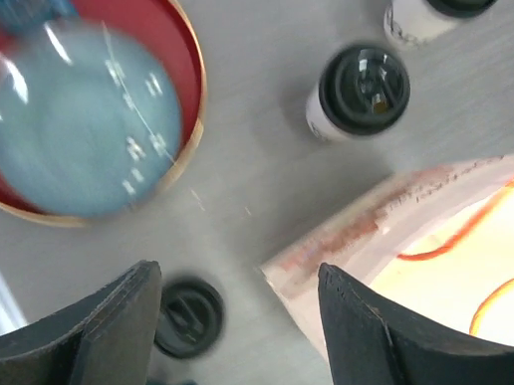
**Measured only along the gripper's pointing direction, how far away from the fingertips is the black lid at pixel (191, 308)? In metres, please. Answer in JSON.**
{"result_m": 0.119}

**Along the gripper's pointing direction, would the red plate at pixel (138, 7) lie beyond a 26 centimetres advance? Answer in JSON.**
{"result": true}

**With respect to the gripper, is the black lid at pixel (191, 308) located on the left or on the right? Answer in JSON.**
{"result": "left"}

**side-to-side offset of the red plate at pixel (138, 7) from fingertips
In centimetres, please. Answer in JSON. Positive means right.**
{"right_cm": -11.8}

